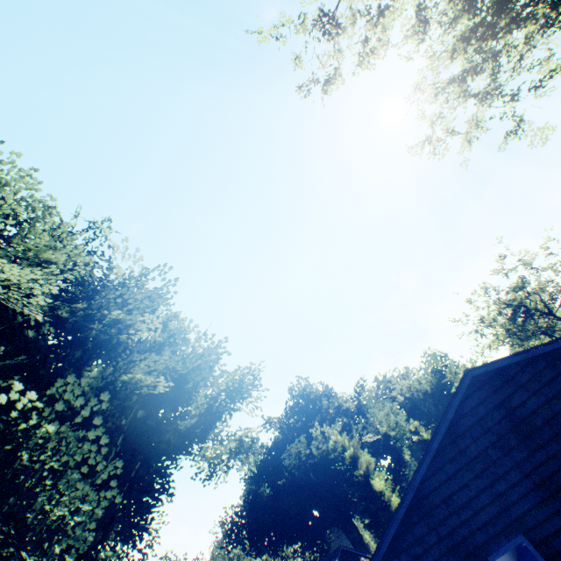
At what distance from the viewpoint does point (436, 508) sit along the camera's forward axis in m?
7.80

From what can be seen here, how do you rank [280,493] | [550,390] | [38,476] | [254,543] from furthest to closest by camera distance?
1. [280,493]
2. [254,543]
3. [38,476]
4. [550,390]

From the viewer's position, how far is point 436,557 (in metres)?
7.40

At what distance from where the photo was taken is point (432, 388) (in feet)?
261

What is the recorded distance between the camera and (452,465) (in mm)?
8008

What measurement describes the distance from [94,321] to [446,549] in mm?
22632

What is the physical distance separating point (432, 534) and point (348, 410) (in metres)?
44.1

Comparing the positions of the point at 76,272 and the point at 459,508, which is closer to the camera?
the point at 459,508

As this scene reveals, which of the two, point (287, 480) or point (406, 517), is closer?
point (406, 517)

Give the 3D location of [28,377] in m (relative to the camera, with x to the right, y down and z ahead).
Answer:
(-15.30, 5.88, 17.03)

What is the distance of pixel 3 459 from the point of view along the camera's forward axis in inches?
503

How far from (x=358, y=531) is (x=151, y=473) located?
33155 mm

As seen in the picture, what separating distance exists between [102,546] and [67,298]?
25512mm

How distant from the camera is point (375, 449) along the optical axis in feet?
144

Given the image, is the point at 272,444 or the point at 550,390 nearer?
the point at 550,390

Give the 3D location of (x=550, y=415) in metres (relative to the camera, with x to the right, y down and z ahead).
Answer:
(7.05, 3.54, 7.34)

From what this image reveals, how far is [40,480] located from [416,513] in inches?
609

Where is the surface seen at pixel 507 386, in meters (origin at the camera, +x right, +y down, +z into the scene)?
(6.52, 3.04, 8.07)

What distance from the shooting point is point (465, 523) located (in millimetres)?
7371

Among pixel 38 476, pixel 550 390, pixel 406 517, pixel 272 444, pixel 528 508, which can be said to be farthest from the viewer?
pixel 272 444

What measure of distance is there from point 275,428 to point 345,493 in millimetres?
13019

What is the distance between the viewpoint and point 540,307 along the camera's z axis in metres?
40.5

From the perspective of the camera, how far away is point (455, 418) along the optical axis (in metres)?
8.42
